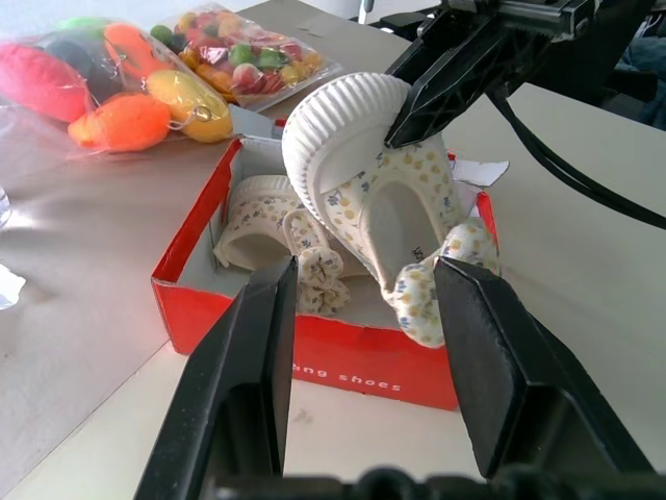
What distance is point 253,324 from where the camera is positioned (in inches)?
2.72

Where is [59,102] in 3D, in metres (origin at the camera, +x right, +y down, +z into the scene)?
(-0.218, -0.120, 0.323)

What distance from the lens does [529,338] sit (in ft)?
0.22

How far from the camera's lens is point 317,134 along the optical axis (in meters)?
0.16

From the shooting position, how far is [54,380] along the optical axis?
232 millimetres

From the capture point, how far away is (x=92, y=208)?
31.6 centimetres

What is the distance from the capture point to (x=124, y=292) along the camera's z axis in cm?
27.2

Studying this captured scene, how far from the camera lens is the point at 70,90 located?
12.73 inches

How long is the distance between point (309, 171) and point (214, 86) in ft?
1.05

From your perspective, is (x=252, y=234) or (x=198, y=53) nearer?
(x=252, y=234)

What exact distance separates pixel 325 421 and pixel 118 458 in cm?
11.2

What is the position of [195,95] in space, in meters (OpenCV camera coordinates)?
(-0.126, -0.144, 0.372)

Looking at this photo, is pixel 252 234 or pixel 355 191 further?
pixel 252 234

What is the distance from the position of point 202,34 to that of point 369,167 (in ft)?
1.28

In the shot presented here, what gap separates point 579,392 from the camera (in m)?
0.06

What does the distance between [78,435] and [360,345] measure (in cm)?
16.0

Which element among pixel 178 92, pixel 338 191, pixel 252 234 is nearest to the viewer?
pixel 338 191
